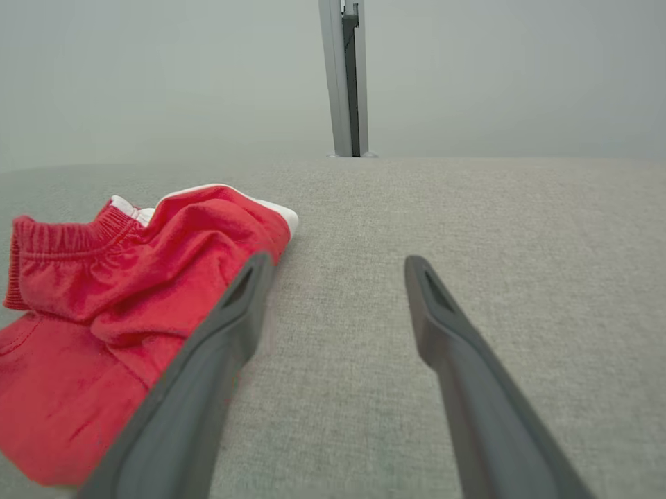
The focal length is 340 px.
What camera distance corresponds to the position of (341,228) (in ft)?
0.87

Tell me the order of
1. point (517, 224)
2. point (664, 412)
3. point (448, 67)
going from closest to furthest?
point (664, 412) < point (517, 224) < point (448, 67)

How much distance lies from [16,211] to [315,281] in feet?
1.24

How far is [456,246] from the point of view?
0.765ft

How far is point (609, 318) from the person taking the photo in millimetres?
176

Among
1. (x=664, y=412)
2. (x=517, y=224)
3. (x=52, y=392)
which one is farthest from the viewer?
(x=517, y=224)

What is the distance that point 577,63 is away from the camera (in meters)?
0.53

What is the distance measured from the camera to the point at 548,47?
0.52 meters

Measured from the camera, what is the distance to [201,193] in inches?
8.72

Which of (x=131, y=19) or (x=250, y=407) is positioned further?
(x=131, y=19)

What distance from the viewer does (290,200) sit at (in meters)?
0.31

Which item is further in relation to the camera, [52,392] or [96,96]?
[96,96]

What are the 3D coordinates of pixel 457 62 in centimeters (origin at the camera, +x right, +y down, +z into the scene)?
(21.1, -31.8, 56.7)

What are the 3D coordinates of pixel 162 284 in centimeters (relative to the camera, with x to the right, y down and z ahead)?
(-9.1, 1.9, 18.4)

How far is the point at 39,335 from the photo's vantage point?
18.8 cm

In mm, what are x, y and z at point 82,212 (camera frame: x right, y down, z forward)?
(-251, -37, 343)

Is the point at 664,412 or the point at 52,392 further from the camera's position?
the point at 52,392

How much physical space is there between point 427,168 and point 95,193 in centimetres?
36.4

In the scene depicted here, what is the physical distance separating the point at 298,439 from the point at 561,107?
67.2cm

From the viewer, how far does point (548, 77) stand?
548 millimetres

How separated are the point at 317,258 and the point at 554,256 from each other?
0.16 meters

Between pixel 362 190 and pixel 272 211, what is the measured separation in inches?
4.52

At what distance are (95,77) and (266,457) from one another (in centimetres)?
84.1
